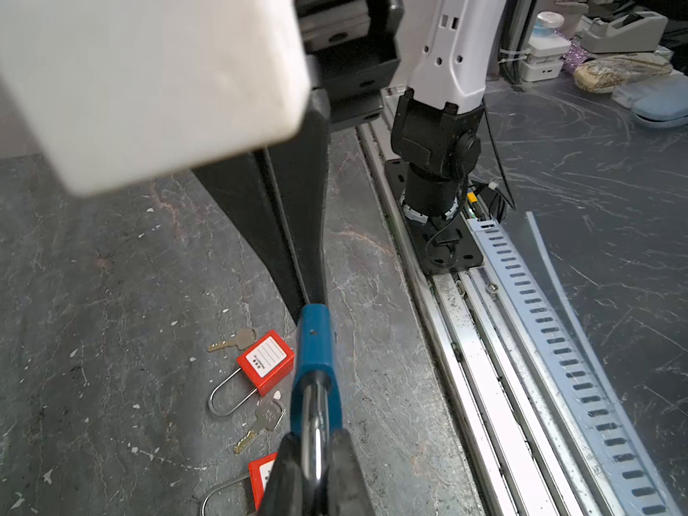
Is the spot at x=40, y=474 further away from the camera than the spot at x=489, y=295? True or false? -> False.
Check the photo: how much farther is the spot at x=372, y=196 than the spot at x=565, y=409? Answer in a sentence. -> The gap is 17.9 cm.
What's the camera's distance to the spot at x=113, y=351? Tell me briefly. -> Looks like 36.5 cm.
Is the spot at x=305, y=459 at a shallower depth than the spot at x=526, y=234? True or false? -> True.
If you measured straight from the spot at x=113, y=351 to the spot at x=40, y=474 with a ruler, what would you get? Answer in a sentence. -> That's roughly 11.0 cm.
